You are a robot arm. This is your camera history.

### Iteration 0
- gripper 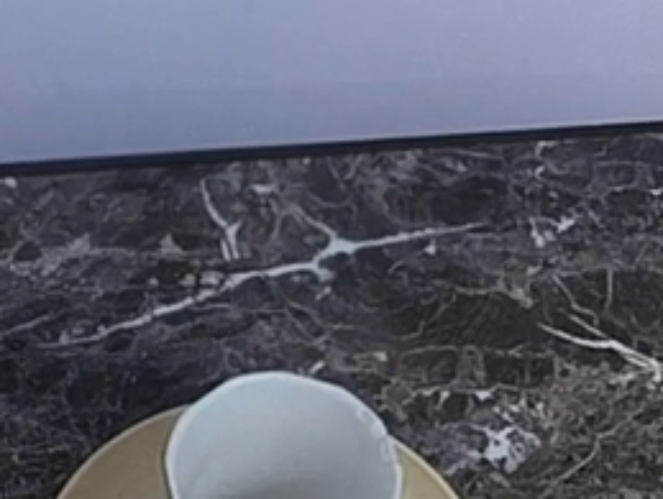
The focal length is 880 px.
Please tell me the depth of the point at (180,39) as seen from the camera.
0.537 meters

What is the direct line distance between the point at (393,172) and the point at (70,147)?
0.221 meters

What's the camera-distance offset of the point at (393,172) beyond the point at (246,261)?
0.080 meters


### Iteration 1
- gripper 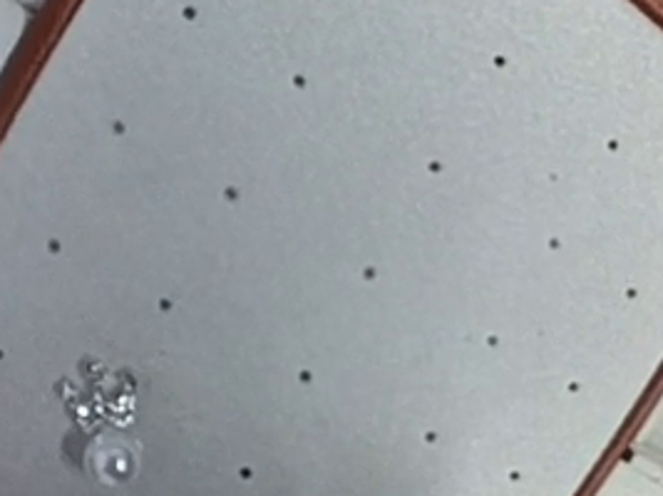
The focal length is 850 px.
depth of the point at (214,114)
0.090 meters

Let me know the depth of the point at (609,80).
0.099 meters

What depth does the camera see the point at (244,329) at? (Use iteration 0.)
0.487 meters

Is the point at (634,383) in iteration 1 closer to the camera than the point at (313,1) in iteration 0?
yes


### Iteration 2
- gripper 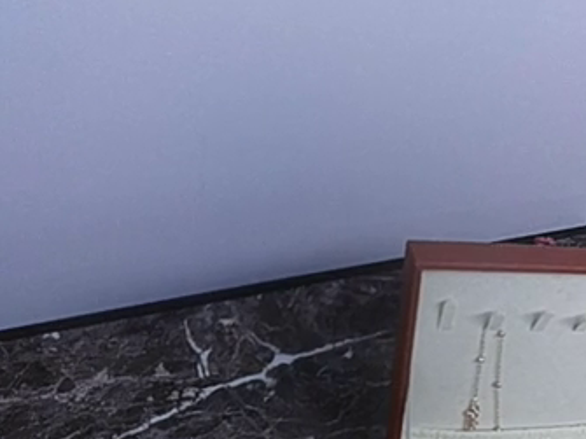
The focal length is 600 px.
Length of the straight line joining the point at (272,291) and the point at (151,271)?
0.118 meters

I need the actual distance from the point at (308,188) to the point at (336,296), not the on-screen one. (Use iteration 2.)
0.107 meters


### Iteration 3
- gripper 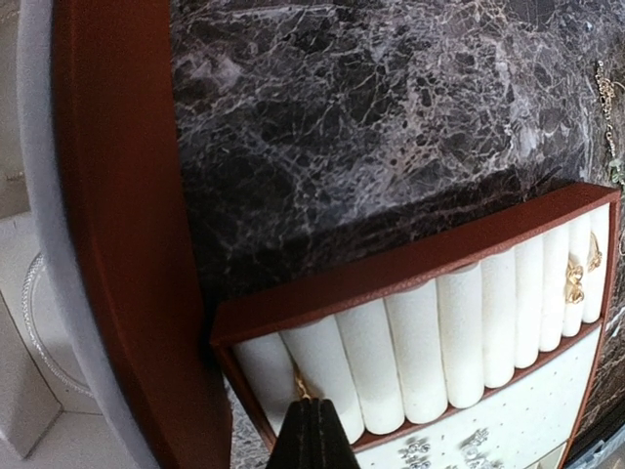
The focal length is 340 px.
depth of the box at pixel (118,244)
0.049 meters

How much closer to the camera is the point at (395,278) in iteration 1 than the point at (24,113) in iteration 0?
0.442 meters


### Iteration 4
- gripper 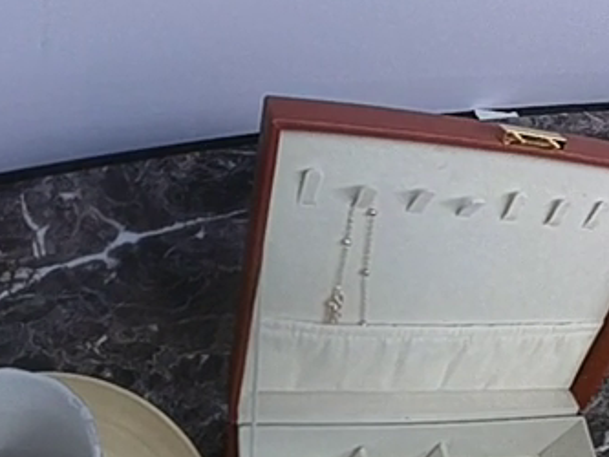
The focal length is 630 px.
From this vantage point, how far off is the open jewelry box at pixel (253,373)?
0.329 meters

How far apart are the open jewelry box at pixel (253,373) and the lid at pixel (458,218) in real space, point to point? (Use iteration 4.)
0.134 meters

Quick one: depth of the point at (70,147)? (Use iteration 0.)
0.572 meters


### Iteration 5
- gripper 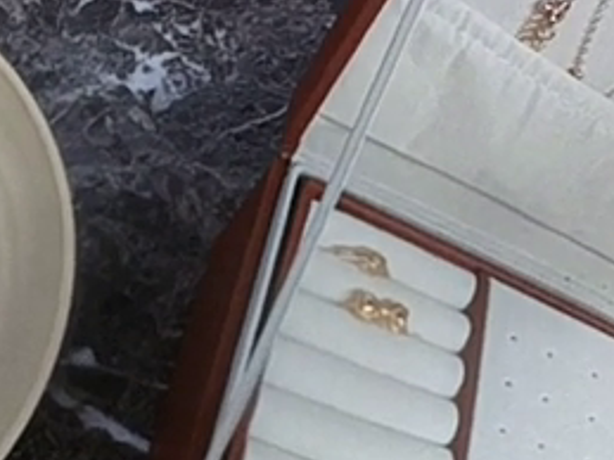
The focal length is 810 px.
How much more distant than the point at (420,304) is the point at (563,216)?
0.034 meters

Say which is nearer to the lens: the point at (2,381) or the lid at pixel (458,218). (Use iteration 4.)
the point at (2,381)

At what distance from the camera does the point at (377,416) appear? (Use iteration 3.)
0.100 meters

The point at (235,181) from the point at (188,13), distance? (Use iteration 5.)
0.078 meters

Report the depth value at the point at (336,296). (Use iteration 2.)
0.573 meters

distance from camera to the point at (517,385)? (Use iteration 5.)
0.224 meters

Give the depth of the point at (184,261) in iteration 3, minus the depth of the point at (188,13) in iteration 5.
-0.230 meters

